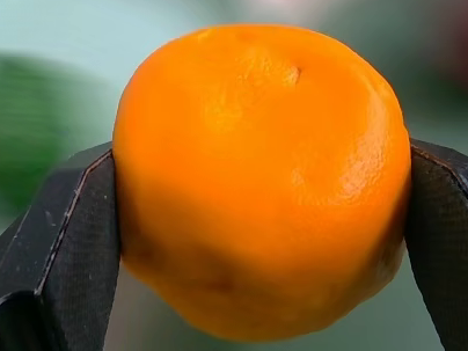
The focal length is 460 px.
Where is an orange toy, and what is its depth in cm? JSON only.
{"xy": [262, 180], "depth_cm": 7.7}
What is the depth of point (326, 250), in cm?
7.5
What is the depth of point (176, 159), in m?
0.08
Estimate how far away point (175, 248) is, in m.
0.08
